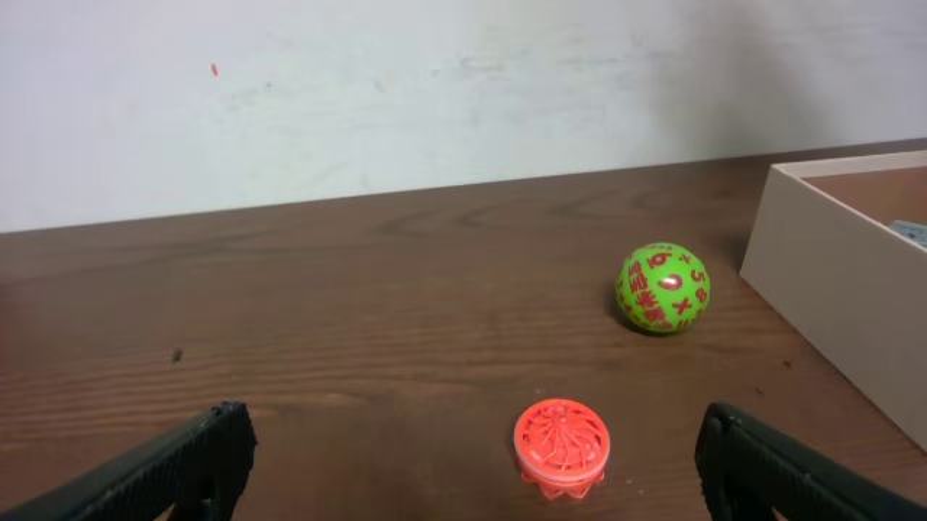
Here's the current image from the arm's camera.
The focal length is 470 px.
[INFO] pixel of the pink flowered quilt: Not in view
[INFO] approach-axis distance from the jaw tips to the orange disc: 11.4 cm
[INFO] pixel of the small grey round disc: Not in the image
